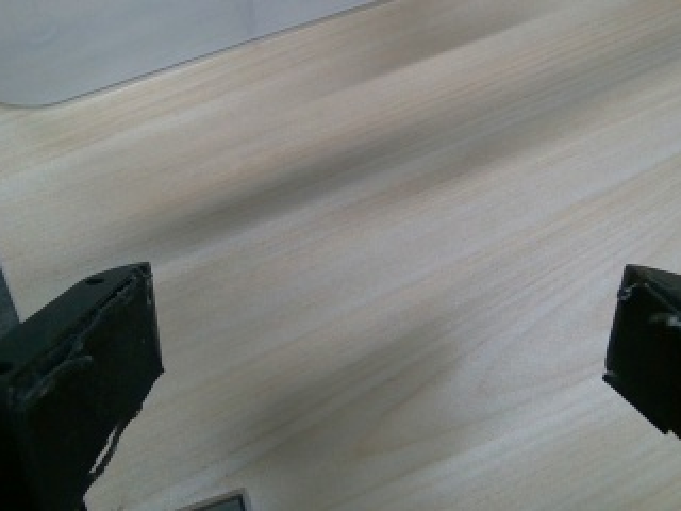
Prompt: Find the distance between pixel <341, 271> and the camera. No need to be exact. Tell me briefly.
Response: The distance between the lens and pixel <341, 271> is 6 in.

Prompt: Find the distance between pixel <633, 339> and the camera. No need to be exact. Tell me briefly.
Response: The distance between the lens and pixel <633, 339> is 3 in.

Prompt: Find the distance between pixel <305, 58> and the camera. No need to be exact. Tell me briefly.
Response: The distance between the lens and pixel <305, 58> is 6 in.

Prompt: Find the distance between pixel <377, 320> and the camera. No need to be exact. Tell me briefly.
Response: The distance between the lens and pixel <377, 320> is 6 in.

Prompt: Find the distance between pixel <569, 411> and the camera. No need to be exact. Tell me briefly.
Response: The distance between the lens and pixel <569, 411> is 6 in.

